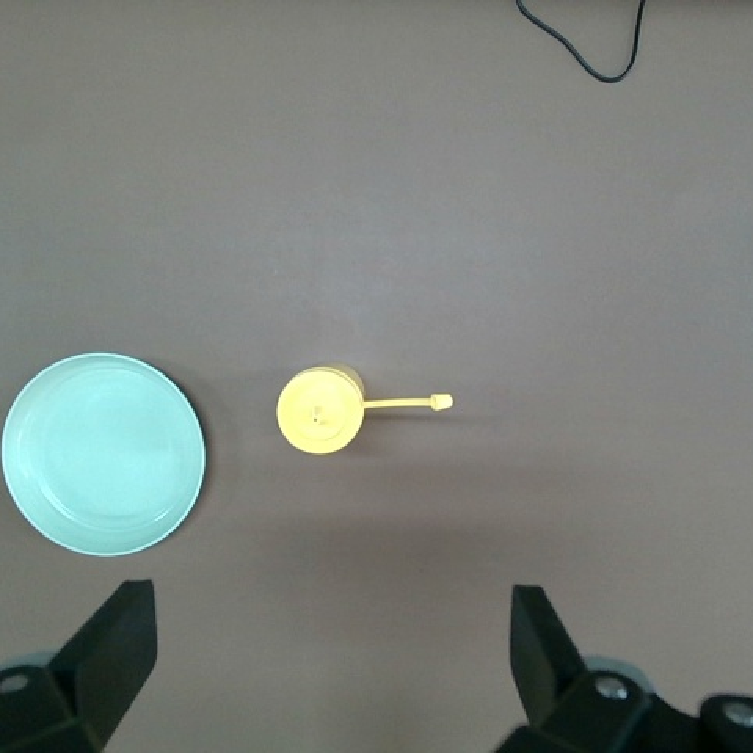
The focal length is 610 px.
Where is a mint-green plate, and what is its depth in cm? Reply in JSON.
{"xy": [101, 438], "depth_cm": 60.1}
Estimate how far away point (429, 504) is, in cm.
60.7
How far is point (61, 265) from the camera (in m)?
0.599
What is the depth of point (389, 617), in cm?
61.5
